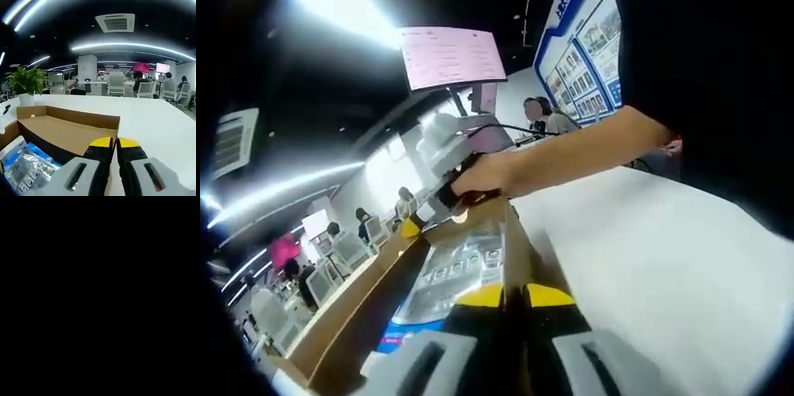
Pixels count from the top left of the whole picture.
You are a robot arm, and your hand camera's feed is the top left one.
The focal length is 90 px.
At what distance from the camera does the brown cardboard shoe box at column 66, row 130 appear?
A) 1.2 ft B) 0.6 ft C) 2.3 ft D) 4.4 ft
B) 0.6 ft
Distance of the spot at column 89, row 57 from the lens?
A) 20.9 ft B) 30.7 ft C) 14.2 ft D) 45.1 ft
C) 14.2 ft
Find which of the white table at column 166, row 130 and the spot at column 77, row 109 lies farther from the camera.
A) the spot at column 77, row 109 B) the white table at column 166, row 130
A) the spot at column 77, row 109
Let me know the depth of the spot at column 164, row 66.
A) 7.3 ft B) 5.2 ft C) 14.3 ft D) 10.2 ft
A) 7.3 ft
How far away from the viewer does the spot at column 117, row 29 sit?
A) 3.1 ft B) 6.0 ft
B) 6.0 ft
